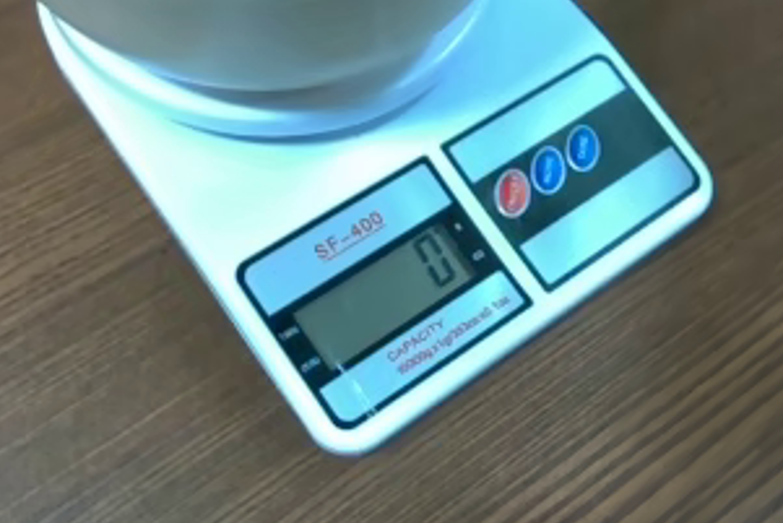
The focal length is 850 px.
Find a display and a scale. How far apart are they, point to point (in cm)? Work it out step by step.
Display: at (370, 305), depth ≈ 24.0 cm
Scale: at (399, 240), depth ≈ 24.6 cm
Difference in the image plane ≈ 2.0 cm
Depth difference = 24.6 − 24.0 = 0.6 cm
Straight-line distance = √(difference in the image plane² + depth difference²) = √(2.0² + 0.6²) = 2.1 cm
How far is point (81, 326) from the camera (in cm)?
24.8
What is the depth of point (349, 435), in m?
0.229
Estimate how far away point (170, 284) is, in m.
0.255
